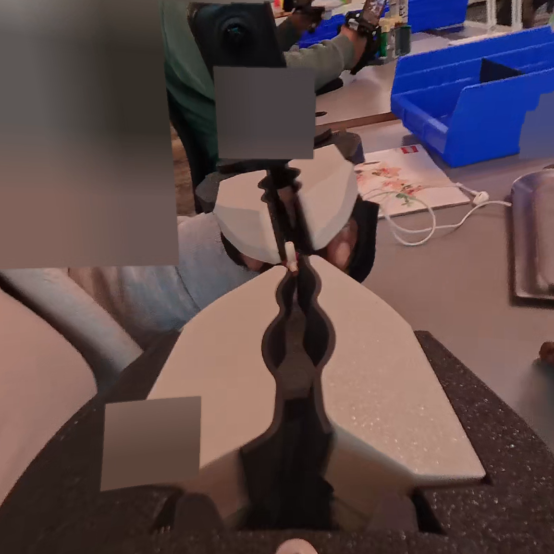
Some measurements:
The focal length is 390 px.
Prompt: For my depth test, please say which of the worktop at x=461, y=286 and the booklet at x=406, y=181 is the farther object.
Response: the booklet

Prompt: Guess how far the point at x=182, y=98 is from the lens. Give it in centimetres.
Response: 94.3 centimetres

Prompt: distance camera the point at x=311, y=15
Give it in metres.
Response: 0.918 metres

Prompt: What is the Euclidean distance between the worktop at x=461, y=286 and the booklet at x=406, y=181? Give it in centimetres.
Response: 22.2 centimetres

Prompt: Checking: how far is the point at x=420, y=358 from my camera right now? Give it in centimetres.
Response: 8.4 centimetres

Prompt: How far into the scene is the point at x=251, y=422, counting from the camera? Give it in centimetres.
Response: 7.1 centimetres

